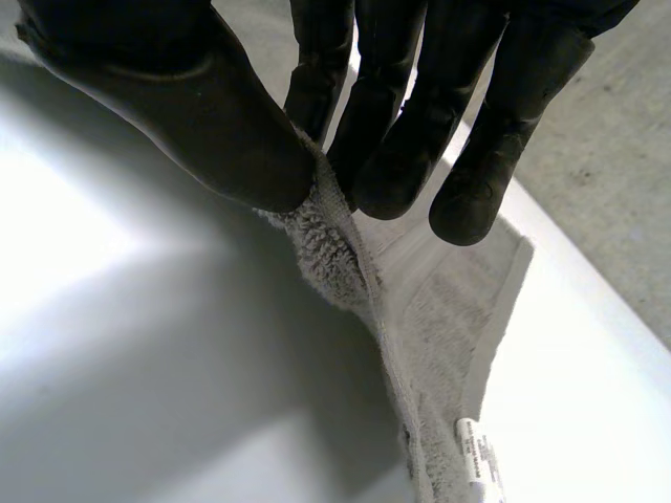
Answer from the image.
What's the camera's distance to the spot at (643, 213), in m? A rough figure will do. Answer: The camera is 0.57 m from the spot at (643, 213).
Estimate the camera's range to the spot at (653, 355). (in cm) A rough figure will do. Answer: 54 cm, roughly.
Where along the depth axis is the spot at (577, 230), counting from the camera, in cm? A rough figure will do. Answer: That's 62 cm.
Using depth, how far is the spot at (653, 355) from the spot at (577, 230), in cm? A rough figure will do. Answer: They're about 20 cm apart.
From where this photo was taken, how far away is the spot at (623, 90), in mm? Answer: Depth: 553 mm.
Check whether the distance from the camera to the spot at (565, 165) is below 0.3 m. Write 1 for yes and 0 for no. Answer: 0
